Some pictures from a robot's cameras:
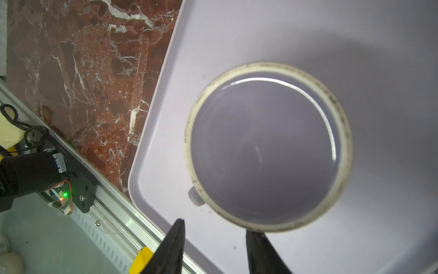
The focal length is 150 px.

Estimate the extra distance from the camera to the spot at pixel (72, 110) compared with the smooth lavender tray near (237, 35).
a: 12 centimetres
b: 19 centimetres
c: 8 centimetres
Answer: a
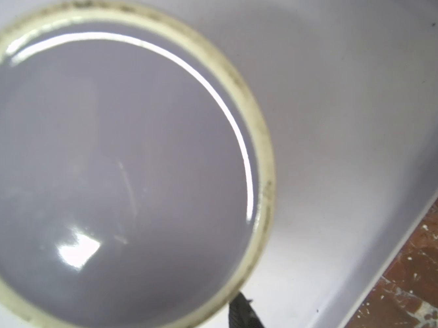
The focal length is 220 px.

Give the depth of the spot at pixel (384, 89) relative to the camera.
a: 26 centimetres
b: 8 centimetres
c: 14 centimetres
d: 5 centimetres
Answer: c
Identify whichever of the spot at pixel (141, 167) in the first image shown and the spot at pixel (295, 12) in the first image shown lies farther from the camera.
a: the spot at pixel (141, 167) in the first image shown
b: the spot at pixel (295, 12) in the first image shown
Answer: a
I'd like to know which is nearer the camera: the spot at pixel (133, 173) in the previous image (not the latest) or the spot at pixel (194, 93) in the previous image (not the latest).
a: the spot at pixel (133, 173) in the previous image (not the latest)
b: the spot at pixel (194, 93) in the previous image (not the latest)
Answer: b
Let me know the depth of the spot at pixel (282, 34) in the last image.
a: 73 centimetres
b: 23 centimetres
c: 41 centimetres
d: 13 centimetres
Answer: d
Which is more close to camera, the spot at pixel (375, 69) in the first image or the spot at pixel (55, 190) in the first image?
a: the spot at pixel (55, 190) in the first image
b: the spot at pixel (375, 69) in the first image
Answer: b
